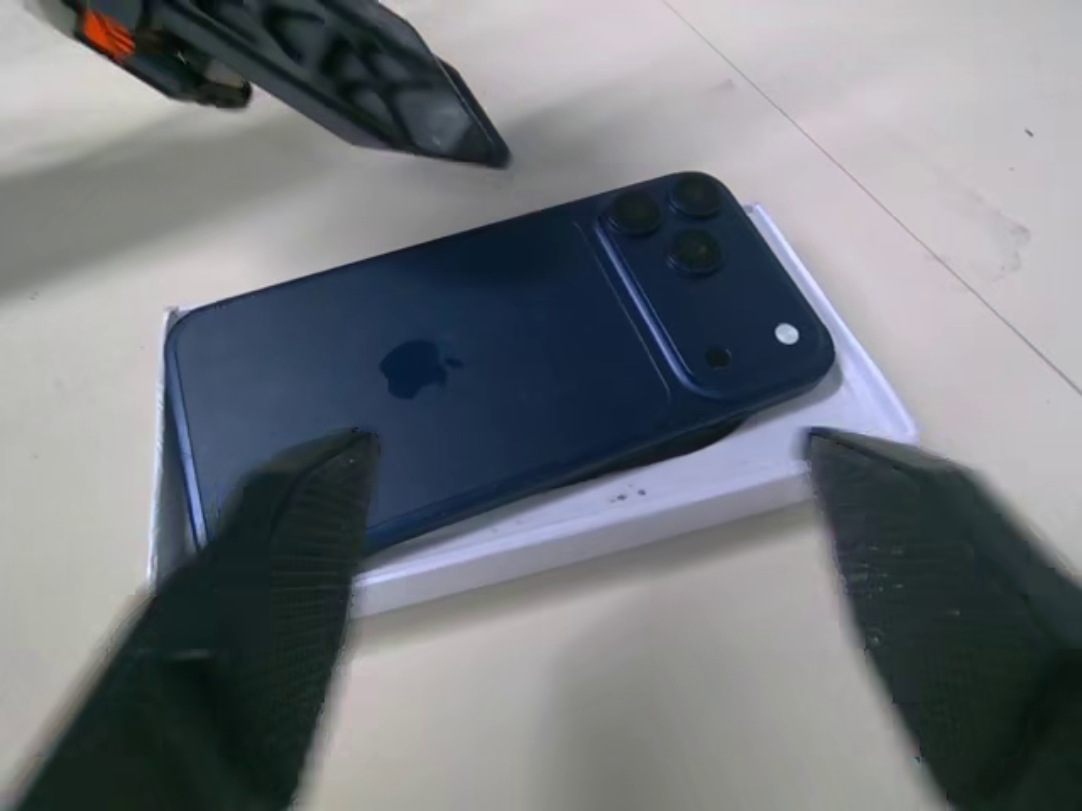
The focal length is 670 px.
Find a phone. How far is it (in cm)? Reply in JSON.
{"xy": [524, 355], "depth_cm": 17.2}
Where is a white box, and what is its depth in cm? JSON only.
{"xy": [509, 539], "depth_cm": 15.5}
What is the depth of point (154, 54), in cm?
15.5
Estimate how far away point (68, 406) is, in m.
0.19
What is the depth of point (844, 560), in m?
0.09
